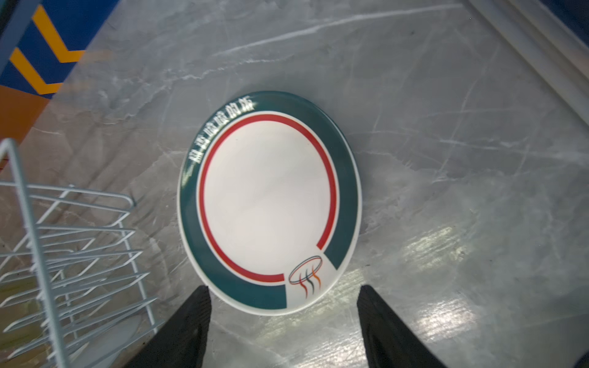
Input: Need the camera-distance difference: the point at (363, 49) minus the point at (406, 336). Answer in millimetres. Just the number.
Output: 112
Input: Distance of the point at (459, 340) relative to the point at (513, 156)? Answer in millimetres. Just the number.
Output: 124
Input: What's the 3D distance the point at (406, 336) to the point at (521, 71)? Answer in millimetres. Just the number.
Output: 181
Input: Quick one: depth of the point at (188, 336)? Answer in millimetres. Just the number.
Output: 71
Input: Not the pixel distance, the real one: how far is the point at (363, 49) from the point at (370, 337)? Answer in millimetres. Just the number.
Output: 192
